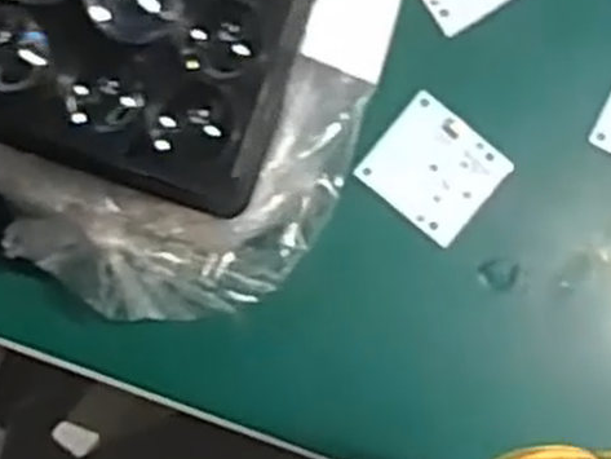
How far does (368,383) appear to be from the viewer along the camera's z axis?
40.6 centimetres

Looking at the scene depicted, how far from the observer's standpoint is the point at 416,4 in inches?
16.42

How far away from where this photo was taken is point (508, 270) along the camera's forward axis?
40.4 centimetres

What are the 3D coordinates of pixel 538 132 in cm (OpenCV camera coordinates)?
(9.5, -3.9, 41.3)

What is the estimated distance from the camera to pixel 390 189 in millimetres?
409

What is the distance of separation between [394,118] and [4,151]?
15.6 cm

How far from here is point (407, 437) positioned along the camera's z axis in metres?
0.402

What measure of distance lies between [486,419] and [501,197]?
89mm

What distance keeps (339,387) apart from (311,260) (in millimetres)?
52

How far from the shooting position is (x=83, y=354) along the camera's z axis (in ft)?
1.345

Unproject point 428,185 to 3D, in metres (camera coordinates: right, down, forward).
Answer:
(0.050, -0.017, 0.410)

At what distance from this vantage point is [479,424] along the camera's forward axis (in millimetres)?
400

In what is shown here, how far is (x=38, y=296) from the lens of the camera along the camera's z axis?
0.414 m

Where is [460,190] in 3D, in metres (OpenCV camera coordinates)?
(0.063, -0.015, 0.409)

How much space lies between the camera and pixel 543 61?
16.40 inches
